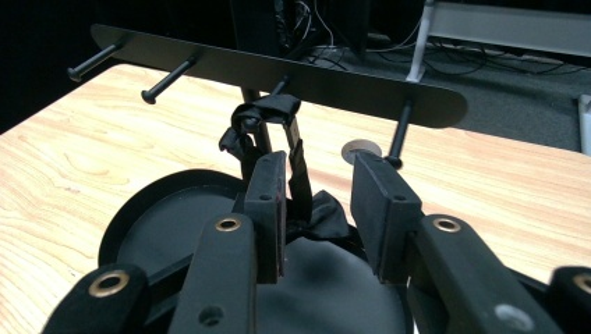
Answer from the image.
Question: Depth reading at the black rack near [279, 73]? A rough figure will do. Tell me briefly.
Answer: It's roughly 17 centimeters from the lens.

Question: Which one is closer to the lens, the spot at [41, 220] or the spot at [562, 128], in this image? Tell me briefly.
Answer: It's the spot at [41, 220].

Question: between the spot at [346, 262] and the spot at [413, 28] which is further from camera
Tell me briefly.
Answer: The spot at [413, 28] is deeper.

Question: Range to the spot at [481, 92]? A rough figure will do. Tell me briefly.
Answer: Close to 146 centimeters.

Question: Along the viewing direction, how far away is the spot at [395, 52]? A rough figure will do. Tell me briefly.
Answer: 178 centimeters, roughly.

Question: Distance of the spot at [293, 109] from the lens? A rough figure will do. Tell me briefly.
Answer: Roughly 15 centimeters.

Question: How far are the spot at [41, 220] and the black rack near [279, 73] from each other? A rough figure will do. Tell me briefly.
Answer: It's about 36 centimeters.

